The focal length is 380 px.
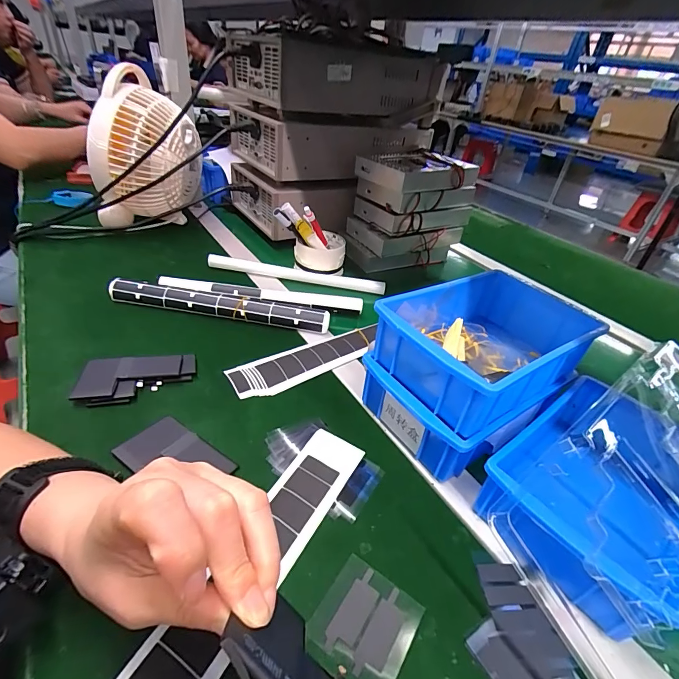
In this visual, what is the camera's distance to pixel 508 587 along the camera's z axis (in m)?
0.28

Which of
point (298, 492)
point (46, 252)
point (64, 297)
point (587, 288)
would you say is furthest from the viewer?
point (587, 288)

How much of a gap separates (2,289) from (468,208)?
44.40 inches

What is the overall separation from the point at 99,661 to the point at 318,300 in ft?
1.40

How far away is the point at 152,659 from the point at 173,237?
66.3 centimetres

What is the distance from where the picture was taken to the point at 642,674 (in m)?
0.24

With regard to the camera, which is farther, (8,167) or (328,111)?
(8,167)

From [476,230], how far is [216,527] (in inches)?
38.49

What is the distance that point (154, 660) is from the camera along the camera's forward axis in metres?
0.22

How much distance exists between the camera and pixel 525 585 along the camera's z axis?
282mm

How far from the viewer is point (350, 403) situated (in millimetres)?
419

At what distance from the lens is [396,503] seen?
330 millimetres

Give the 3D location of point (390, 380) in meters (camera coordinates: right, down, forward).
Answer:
(0.048, 0.038, 0.355)

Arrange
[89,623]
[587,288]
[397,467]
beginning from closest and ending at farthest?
[89,623], [397,467], [587,288]

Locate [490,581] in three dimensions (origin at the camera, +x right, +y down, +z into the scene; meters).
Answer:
(0.114, 0.182, 0.283)

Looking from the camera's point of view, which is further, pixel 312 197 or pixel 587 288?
pixel 587 288

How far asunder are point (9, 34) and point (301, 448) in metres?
2.04

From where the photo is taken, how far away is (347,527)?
306 millimetres

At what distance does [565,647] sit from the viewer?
254 mm

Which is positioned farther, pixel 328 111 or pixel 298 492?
pixel 328 111

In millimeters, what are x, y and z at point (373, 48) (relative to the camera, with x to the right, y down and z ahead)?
(57, -488, 632)

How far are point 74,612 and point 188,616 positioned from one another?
14.8 cm

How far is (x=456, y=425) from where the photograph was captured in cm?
31.0
